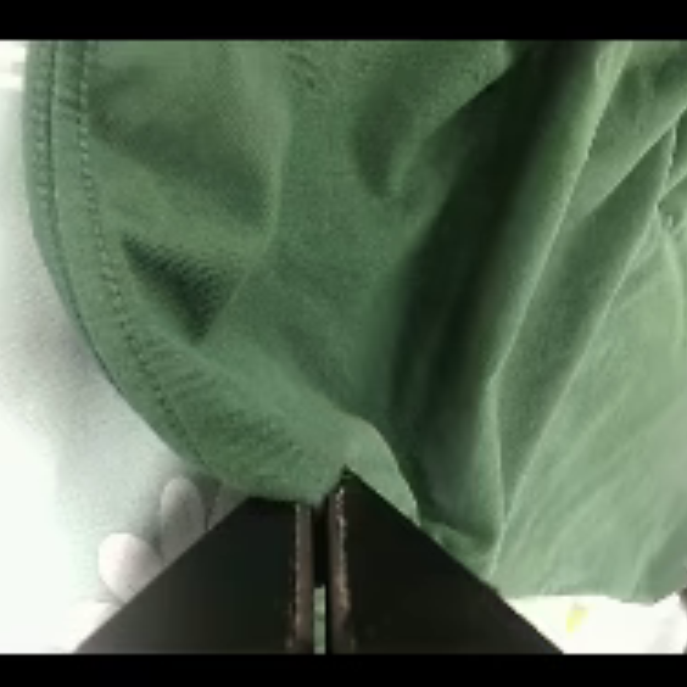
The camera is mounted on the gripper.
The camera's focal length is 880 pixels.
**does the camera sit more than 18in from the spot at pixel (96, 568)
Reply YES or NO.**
NO.

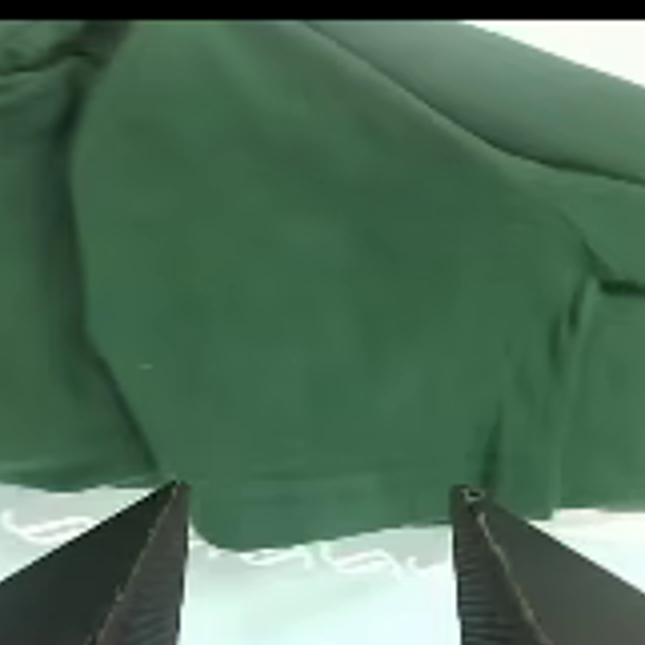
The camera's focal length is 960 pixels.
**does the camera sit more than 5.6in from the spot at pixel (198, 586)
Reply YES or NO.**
YES.

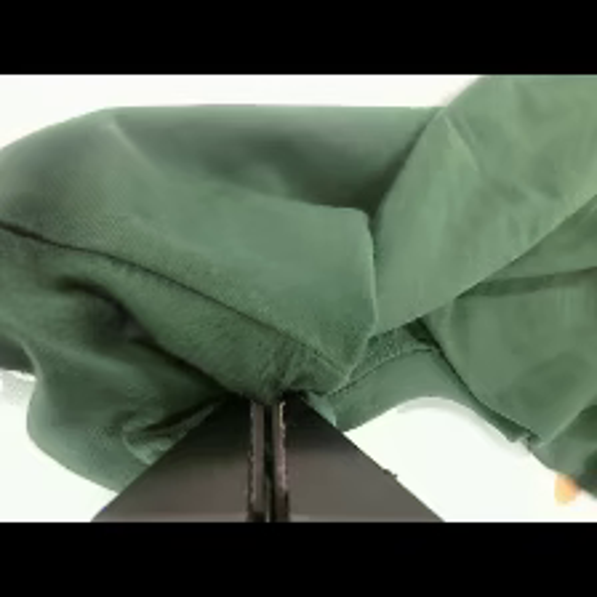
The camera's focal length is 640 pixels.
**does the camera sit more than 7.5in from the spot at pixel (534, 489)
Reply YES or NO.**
YES.

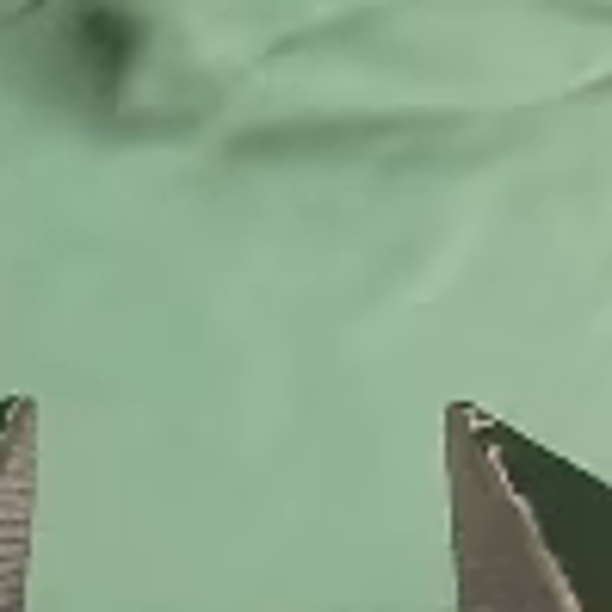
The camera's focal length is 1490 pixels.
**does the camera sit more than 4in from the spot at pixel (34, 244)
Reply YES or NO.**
YES.

